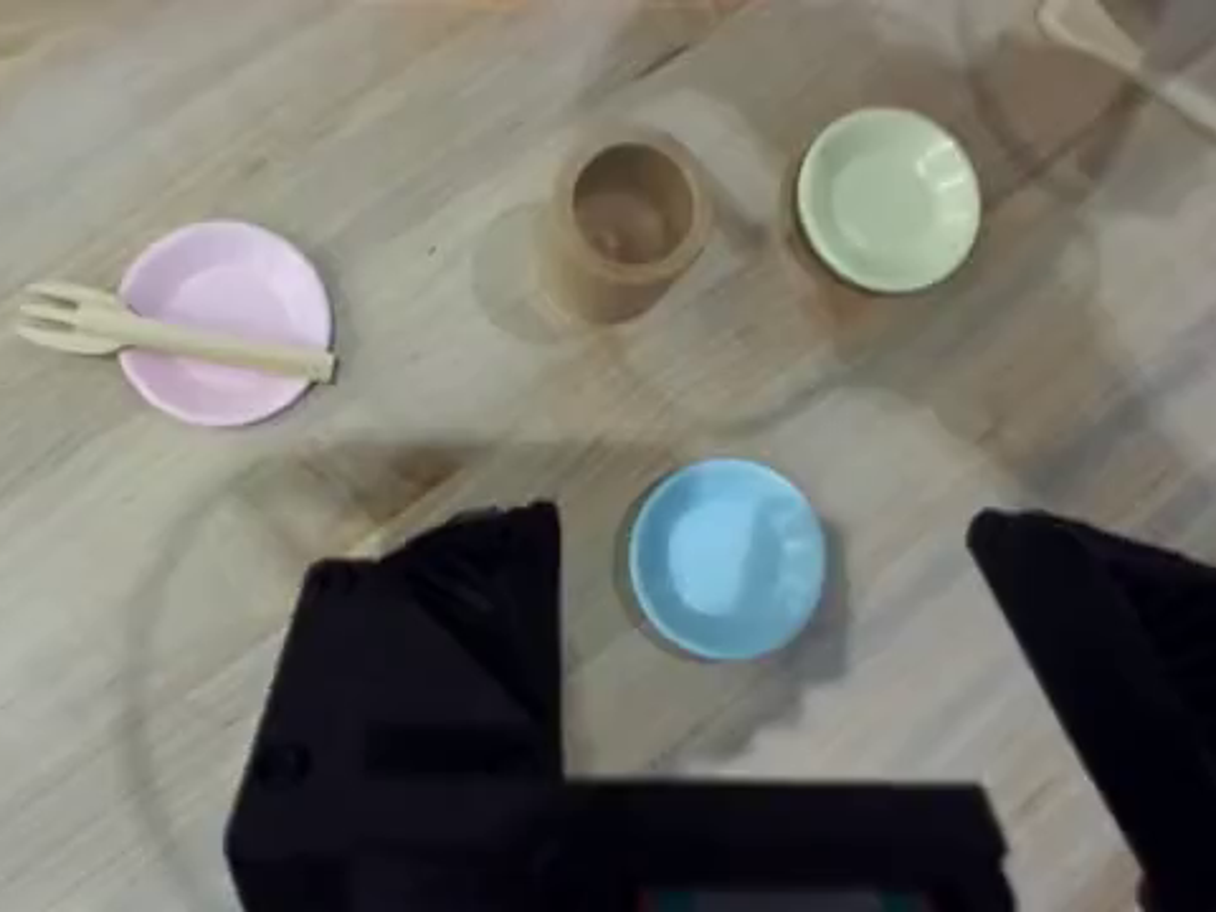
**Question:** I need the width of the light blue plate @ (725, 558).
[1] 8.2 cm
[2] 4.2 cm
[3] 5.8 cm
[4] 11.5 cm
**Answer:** [1]

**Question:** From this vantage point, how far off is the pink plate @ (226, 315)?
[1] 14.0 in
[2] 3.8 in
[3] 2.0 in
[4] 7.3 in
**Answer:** [1]

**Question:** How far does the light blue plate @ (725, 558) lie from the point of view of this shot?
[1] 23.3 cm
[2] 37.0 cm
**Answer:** [2]

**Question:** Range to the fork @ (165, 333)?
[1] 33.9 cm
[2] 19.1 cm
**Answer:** [1]

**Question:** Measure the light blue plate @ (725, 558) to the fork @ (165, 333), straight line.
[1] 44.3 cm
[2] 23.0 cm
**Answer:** [2]

